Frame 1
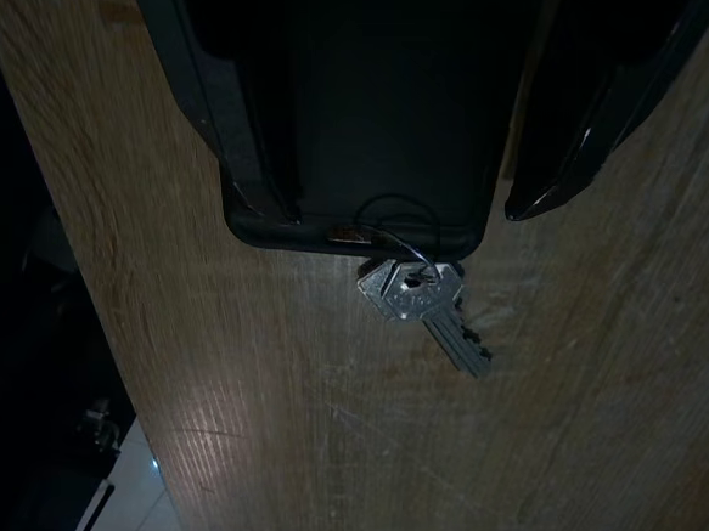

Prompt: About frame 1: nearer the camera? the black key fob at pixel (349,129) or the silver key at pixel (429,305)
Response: The black key fob.

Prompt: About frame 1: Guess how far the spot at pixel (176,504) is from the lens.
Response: 255 millimetres.

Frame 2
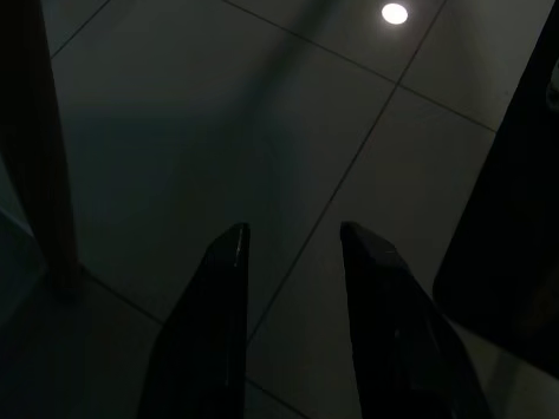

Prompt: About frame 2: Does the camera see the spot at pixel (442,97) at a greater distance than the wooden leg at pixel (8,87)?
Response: Yep.

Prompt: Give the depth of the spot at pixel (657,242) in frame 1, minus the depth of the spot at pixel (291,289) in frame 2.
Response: -608 millimetres.

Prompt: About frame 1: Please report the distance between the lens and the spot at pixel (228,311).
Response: 155 millimetres.

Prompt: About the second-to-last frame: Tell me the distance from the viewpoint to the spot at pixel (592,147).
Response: 75 millimetres.

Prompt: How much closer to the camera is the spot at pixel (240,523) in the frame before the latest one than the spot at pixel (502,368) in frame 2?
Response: 435 millimetres.

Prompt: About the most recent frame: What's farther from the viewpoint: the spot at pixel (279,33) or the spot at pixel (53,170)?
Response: The spot at pixel (279,33).

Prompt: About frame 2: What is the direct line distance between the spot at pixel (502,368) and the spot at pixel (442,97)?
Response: 468 millimetres.

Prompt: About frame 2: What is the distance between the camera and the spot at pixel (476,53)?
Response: 895 millimetres.

